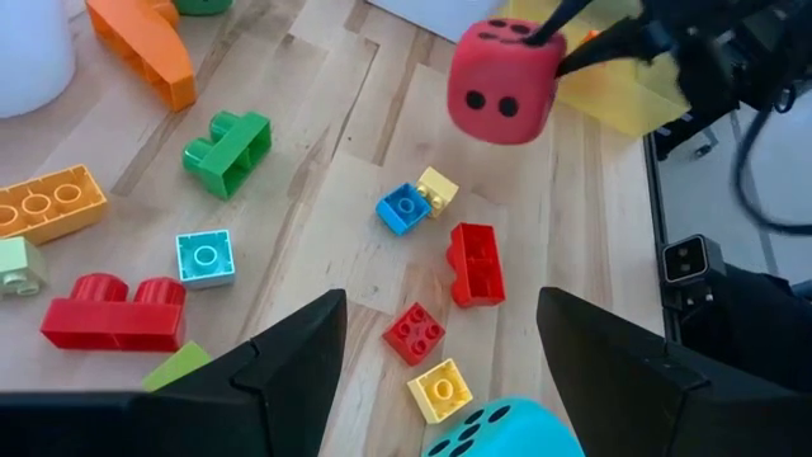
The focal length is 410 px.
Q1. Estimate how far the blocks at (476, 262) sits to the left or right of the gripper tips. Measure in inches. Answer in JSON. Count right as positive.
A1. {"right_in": 1.6}

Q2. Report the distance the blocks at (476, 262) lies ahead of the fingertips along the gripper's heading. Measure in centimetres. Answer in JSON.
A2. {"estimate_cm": 19.6}

